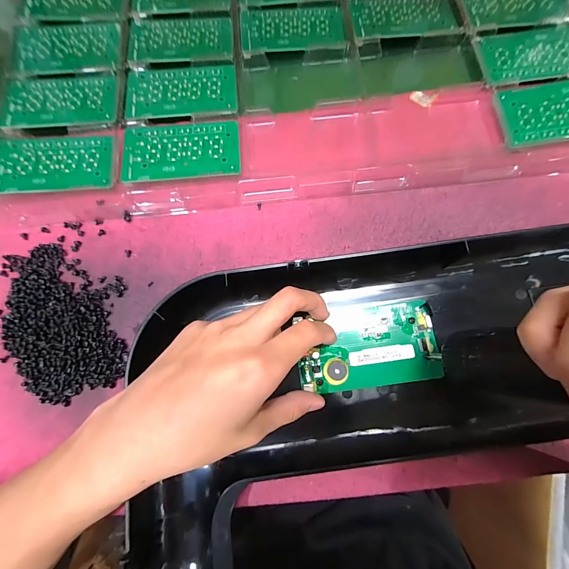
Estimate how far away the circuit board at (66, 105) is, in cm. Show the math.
Edge pixels: (2, 105), (117, 99)
Physical size ~ 11.4 cm
Apparent size = sqrt((117 - 2)**2 + (105 - 99)**2) = 115 px
Focal length ~ 300 px
Distance = focal length * physical size / apparent size = 300 * 11.4 / 115 = 29.7 cm
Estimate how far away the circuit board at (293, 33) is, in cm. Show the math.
Edge pixels: (240, 32), (343, 26)
Physical size ~ 10.9 cm
Apparent size = sqrt((343 - 240)**2 + (32 - 26)**2) = 103 px
Distance = focal length * physical size / apparent size = 300 * 10.9 / 103 = 31.7 cm
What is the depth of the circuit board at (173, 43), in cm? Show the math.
Edge pixels: (128, 42), (233, 38)
Physical size ~ 11.1 cm
Apparent size = sqrt((233 - 128)**2 + (42 - 38)**2) = 105 px
Distance = focal length * physical size / apparent size = 300 * 11.1 / 105 = 31.7 cm
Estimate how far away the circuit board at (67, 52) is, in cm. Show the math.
Edge pixels: (12, 51), (121, 46)
Physical size ~ 11.4 cm
Apparent size = sqrt((121 - 12)**2 + (51 - 46)**2) = 109 px
Distance = focal length * physical size / apparent size = 300 * 11.4 / 109 = 31.4 cm
